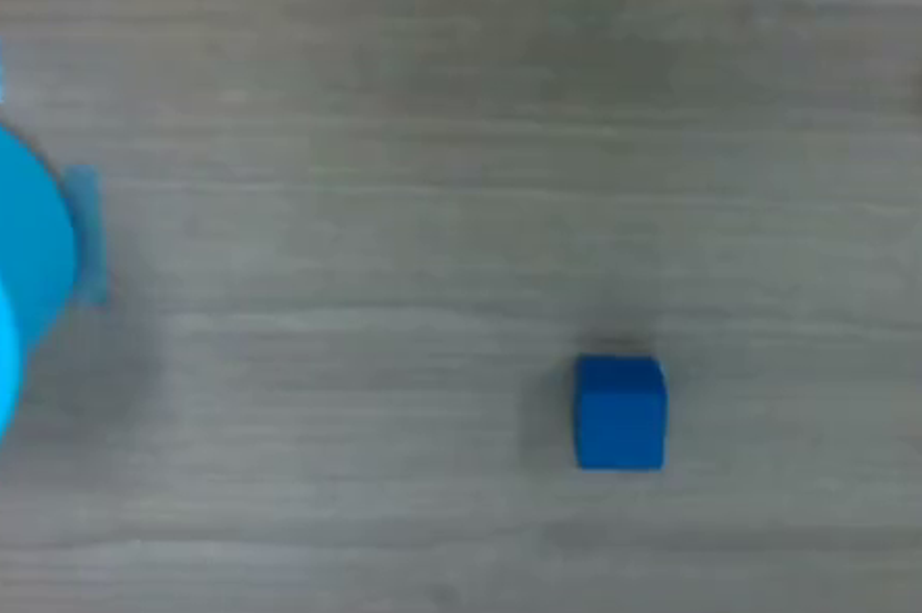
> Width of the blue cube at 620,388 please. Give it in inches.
1
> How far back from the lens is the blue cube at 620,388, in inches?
15
